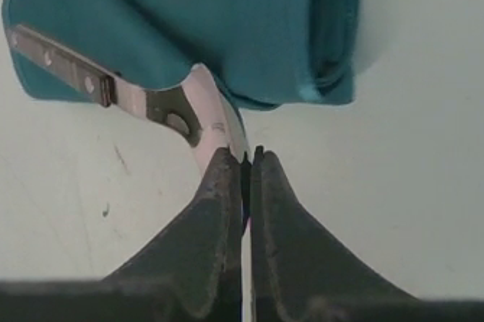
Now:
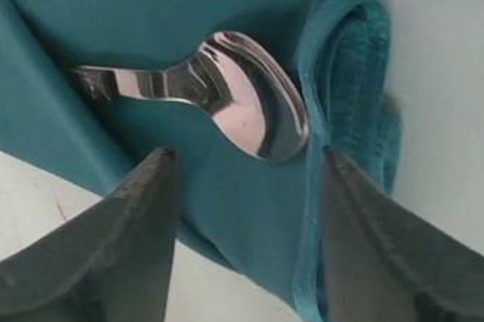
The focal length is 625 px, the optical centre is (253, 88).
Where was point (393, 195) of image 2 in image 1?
[361, 19]
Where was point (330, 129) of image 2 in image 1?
out of view
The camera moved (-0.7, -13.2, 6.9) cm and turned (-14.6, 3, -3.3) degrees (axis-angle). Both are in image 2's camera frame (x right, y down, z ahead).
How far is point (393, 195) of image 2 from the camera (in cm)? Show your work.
In image 1: (361, 19)
Lens distortion: small
Without the rotation = (361, 19) rotated by (14.6, -3, 3.3) degrees = (342, -143)
Parallax in y = -143 − 195 = -338 px
Pixels from centre = -143 − 88 = -231 px
Depth = (focal length × move down − pixels from centre × move ahead) / parallax = (625 × (-13.2) − (-231) × 6.9) / (-338) = (-8250 − (-1593.9)) / (-338) = -6656.1 / (-338) = 19.7 cm
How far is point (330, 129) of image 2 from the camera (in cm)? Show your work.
In image 1: out of view, so can't triangulate
Depth ≈ 17.3 cm
